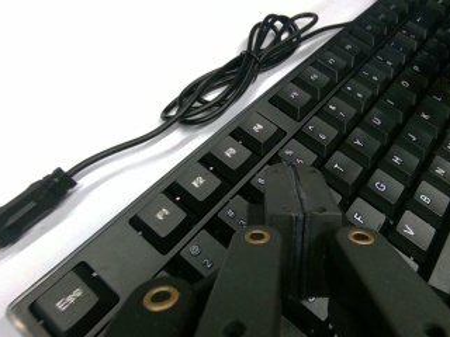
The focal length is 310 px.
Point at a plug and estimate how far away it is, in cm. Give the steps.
Location: (13, 218)
Opposite edges: (5, 203), (25, 231)
Apparent size = sqrt((25 - 5)^2 + (231 - 203)^2) = 34 px
Actual size ≈ 1.3 cm
Distance from the camera = focal length * actual size / apparent size = 310 * 1.3 / 34 = 11.9 cm
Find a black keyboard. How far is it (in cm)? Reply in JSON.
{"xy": [407, 108], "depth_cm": 16.2}
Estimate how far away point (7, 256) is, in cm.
11.8
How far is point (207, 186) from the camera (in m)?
0.121
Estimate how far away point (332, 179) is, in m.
0.133
